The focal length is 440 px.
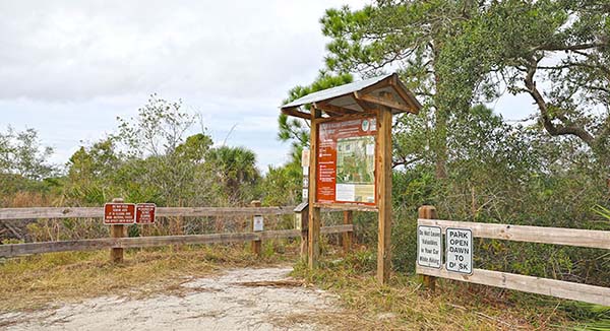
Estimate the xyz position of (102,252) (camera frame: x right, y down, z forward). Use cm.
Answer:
(-372, 159, 804)

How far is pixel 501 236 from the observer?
460 cm

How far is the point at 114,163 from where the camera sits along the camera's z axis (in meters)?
11.3

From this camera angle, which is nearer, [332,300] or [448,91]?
[332,300]

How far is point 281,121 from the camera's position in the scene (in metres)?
13.2

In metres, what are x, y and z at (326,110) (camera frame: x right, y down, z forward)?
(0.33, -0.84, 6.66)

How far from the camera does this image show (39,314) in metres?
4.68

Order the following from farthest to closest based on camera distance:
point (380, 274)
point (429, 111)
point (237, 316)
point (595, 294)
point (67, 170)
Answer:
point (67, 170), point (429, 111), point (380, 274), point (237, 316), point (595, 294)

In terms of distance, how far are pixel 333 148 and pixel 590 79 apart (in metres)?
4.25

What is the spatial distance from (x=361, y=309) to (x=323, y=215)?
5646 mm

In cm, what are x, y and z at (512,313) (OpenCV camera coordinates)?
(221, 157, 466)

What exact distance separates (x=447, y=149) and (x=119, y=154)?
7.88m

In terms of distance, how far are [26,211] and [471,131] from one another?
6571 millimetres

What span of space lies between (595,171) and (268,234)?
5465 millimetres

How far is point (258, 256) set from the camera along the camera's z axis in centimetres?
832

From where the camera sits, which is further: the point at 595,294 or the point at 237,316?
the point at 237,316

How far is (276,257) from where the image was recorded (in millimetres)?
8547

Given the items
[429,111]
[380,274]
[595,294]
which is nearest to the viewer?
[595,294]

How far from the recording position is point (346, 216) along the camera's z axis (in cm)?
925

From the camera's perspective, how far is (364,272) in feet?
22.2

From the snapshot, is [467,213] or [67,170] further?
[67,170]

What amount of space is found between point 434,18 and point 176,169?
634cm

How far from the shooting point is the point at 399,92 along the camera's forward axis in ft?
19.9
